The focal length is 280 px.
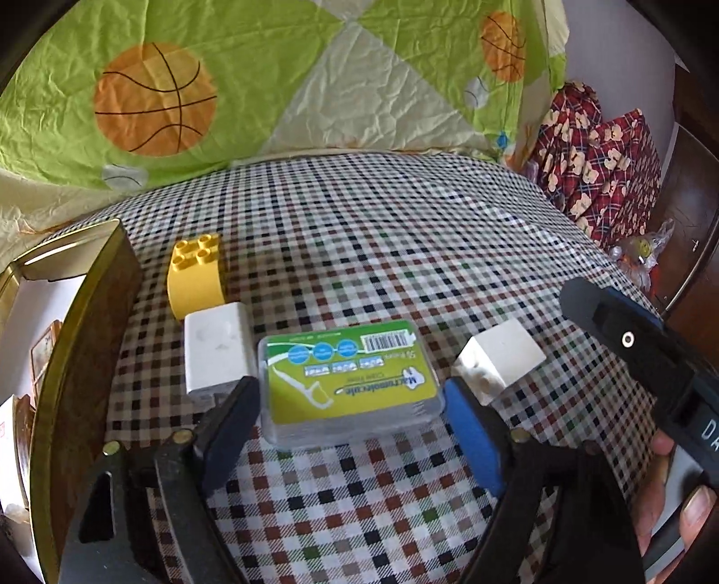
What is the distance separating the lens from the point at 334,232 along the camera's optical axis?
0.224m

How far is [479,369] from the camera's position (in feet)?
0.401

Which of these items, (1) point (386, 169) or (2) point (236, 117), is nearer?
(2) point (236, 117)

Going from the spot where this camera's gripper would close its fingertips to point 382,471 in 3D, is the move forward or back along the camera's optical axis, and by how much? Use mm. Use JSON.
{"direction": "back", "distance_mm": 22}

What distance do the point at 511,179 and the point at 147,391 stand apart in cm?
53.6

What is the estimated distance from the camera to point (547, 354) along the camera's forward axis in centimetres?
15.8

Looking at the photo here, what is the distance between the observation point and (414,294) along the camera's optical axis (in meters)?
0.186

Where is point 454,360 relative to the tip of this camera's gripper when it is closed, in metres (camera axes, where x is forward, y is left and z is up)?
(0.022, -0.061, 0.004)

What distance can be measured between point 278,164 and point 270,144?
0.101 feet

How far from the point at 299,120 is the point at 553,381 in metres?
0.384

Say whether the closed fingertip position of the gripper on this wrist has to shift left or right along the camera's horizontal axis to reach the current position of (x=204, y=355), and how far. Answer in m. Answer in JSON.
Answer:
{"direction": "left", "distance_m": 0.070}

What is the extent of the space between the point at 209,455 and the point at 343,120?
391 mm

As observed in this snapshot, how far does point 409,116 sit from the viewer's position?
0.336m

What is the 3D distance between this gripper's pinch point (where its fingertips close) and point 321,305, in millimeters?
58

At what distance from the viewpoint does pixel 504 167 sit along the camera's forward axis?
411 millimetres

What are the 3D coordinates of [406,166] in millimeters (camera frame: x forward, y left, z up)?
(350, -78, 200)

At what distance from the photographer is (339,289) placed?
7.20 inches

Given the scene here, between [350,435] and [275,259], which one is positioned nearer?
[350,435]

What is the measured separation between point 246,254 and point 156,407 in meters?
0.132

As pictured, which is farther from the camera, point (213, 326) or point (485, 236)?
point (485, 236)

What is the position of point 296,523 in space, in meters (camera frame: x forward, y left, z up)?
(0.089, 0.024, -0.092)

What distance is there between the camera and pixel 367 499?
99 millimetres

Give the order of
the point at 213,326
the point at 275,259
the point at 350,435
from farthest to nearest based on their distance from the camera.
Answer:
1. the point at 275,259
2. the point at 213,326
3. the point at 350,435

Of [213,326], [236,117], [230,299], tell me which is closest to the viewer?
[213,326]

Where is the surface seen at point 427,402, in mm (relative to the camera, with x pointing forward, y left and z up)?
(108, -32, -40)

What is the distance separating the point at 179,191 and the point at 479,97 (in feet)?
1.636

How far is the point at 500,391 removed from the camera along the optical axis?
11.2cm
